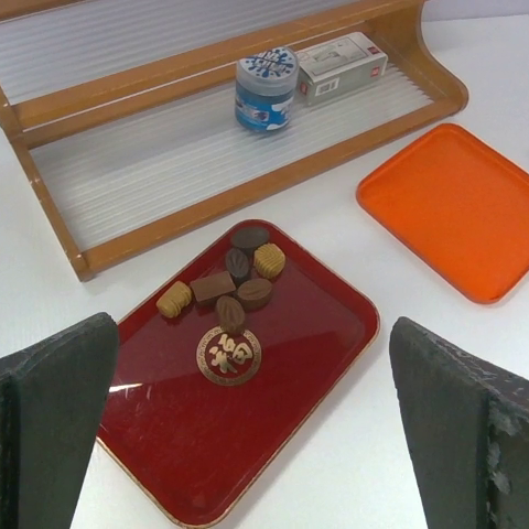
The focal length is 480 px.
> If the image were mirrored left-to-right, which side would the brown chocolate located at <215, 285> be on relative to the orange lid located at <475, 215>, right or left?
Right
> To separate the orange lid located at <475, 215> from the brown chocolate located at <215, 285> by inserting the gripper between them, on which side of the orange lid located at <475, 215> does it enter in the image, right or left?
Left
